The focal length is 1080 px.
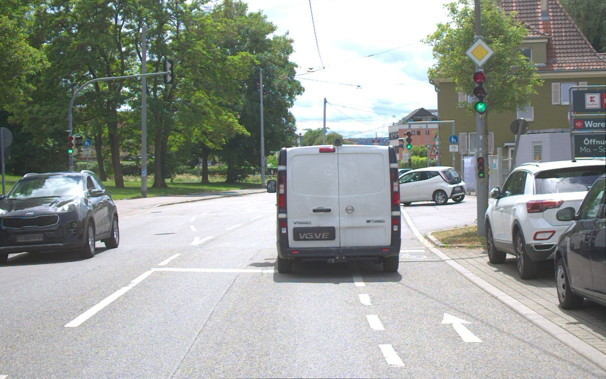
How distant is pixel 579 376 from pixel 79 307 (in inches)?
240

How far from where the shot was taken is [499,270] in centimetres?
1646

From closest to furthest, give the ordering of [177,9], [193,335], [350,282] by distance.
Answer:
1. [193,335]
2. [350,282]
3. [177,9]

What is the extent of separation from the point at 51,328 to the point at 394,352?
3.51 metres

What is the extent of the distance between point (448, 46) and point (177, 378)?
53.4 feet

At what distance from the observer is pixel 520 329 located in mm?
10653

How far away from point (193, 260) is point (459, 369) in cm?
1077

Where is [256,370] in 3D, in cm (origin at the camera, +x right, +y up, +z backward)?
(-35, -143, -846)

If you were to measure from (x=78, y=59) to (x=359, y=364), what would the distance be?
210 ft

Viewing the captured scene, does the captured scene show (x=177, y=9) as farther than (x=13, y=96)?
Yes

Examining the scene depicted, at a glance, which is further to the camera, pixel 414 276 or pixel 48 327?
pixel 414 276

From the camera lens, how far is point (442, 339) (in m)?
9.98

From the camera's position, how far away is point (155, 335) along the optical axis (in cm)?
1014

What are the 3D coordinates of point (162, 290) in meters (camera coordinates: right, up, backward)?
(-1.78, -1.34, -13.85)

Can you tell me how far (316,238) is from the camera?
51.3 ft

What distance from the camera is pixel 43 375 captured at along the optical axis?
8128 millimetres

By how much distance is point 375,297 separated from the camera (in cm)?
1337

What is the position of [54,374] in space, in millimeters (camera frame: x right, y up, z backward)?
(-1854, -1412, -8146)

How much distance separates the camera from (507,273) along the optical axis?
622 inches

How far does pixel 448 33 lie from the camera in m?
23.1

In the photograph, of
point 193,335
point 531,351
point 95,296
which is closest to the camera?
point 531,351

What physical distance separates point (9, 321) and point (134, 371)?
3.28m

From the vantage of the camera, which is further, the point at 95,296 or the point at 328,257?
the point at 328,257
